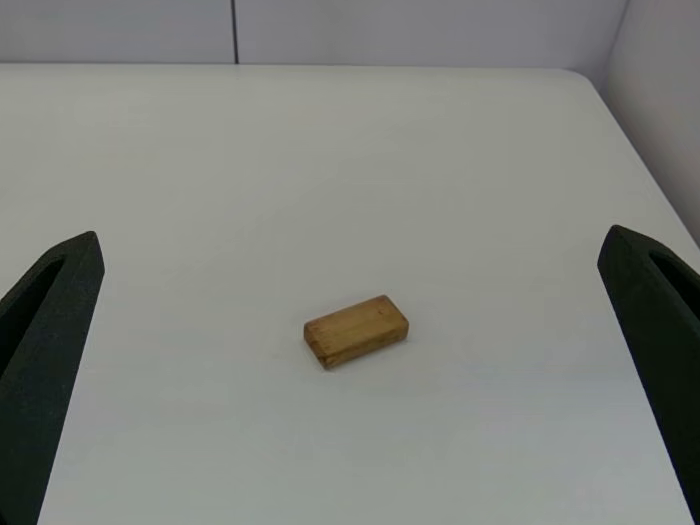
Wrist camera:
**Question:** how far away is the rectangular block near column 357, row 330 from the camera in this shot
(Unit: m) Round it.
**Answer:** 0.40 meters.

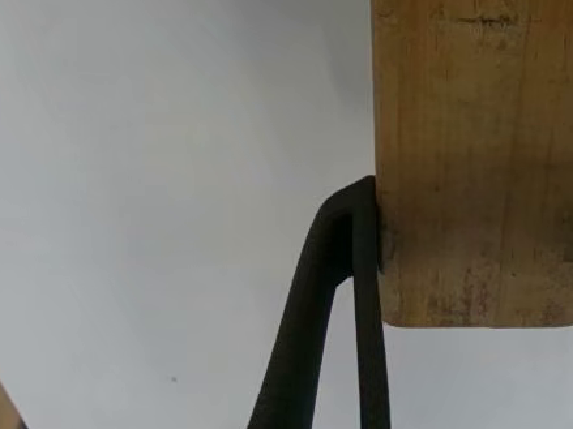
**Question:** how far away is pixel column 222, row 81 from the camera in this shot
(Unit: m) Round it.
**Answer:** 0.18 meters.

